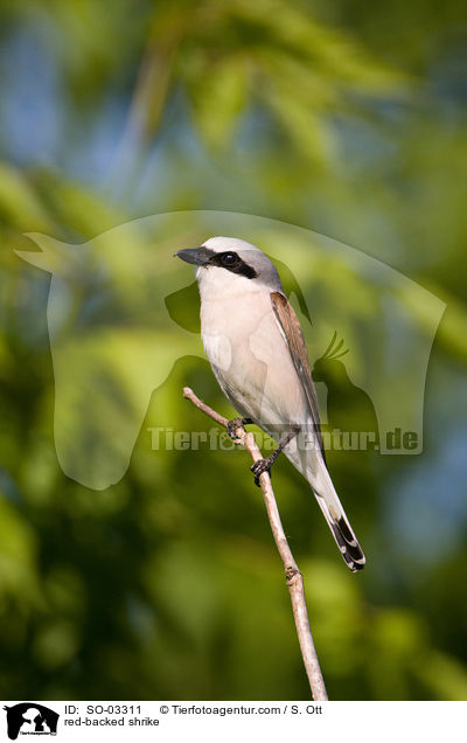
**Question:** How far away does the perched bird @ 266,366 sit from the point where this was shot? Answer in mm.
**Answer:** 540

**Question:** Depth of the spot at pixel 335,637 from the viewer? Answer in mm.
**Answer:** 546

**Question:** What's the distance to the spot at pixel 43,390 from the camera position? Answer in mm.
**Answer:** 512

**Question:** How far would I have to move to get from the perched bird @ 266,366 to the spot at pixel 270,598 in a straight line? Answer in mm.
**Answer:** 128

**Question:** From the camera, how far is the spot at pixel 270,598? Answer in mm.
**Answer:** 573

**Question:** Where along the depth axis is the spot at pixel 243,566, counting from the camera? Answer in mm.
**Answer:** 554

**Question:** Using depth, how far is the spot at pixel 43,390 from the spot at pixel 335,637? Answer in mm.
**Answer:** 194

